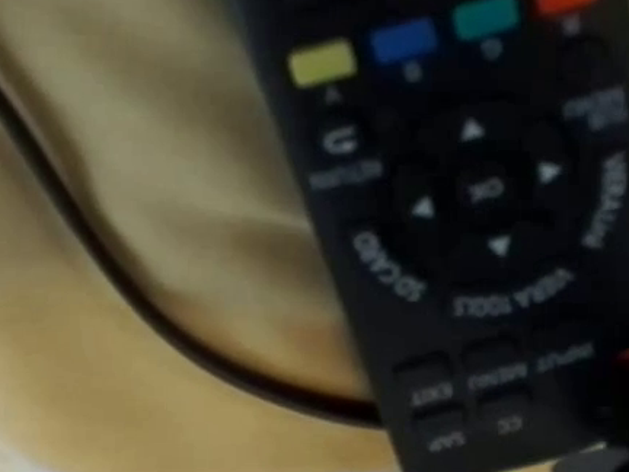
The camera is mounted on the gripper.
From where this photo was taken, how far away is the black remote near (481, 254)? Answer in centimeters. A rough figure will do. approximately 15 cm
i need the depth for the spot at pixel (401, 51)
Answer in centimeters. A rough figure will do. approximately 14 cm
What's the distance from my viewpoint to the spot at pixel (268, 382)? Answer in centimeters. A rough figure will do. approximately 18 cm
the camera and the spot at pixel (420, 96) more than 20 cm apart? no
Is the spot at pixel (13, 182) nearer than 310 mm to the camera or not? yes
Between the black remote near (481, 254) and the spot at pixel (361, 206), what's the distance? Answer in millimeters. approximately 19 mm
